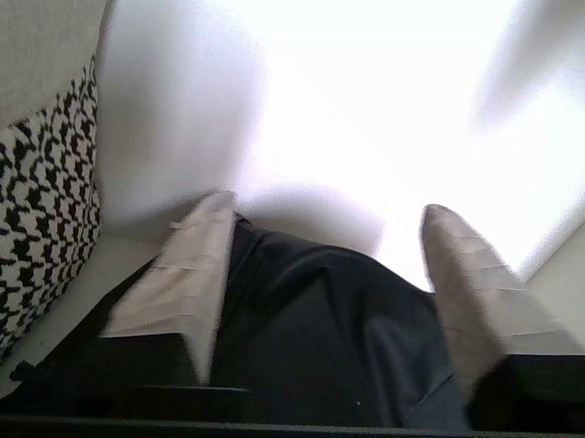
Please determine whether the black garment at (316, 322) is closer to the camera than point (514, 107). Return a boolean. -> True
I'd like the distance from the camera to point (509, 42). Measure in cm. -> 37 cm, roughly.
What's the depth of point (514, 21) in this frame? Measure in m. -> It's roughly 0.36 m from the lens.
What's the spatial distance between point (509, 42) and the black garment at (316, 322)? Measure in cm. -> I'd say 32 cm.
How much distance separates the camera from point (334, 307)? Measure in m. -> Roughly 0.32 m from the viewpoint.
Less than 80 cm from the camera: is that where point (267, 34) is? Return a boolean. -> True
